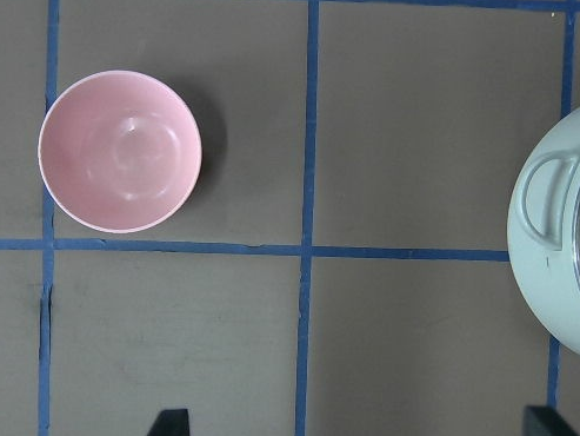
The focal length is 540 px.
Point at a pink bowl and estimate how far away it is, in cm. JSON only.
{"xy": [120, 149], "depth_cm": 50.0}
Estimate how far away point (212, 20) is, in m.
0.506
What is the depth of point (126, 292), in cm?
51.0
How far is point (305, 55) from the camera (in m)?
0.509
